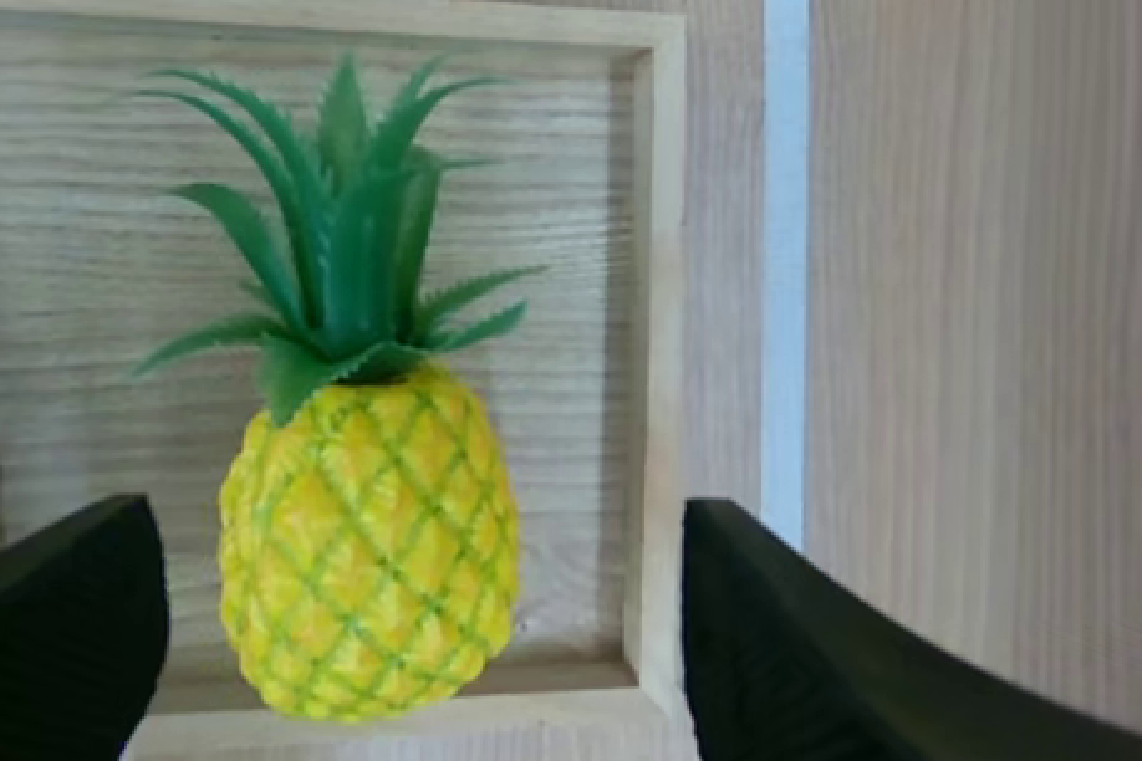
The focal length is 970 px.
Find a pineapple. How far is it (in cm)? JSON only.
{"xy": [366, 501], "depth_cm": 16.7}
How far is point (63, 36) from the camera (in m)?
0.207
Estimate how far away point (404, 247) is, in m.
0.177
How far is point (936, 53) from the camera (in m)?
0.253
